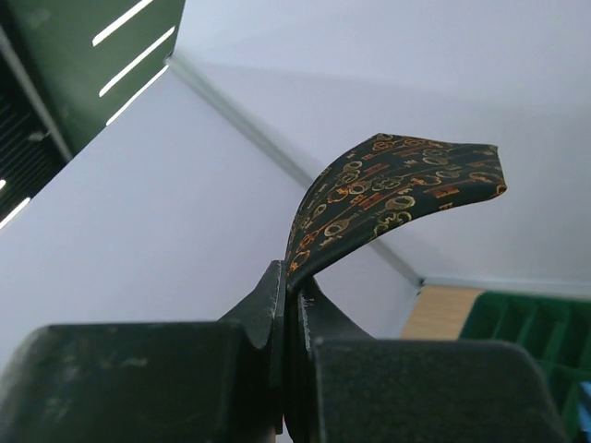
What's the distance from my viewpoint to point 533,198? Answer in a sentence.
It's roughly 23.9 inches from the lens.
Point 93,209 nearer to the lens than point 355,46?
No.
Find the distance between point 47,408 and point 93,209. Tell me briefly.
Estimated: 34.0 inches.
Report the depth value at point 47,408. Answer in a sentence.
Point 47,408 sits about 1.1 inches away.
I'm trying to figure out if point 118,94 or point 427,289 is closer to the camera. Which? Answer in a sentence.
The closer one is point 427,289.
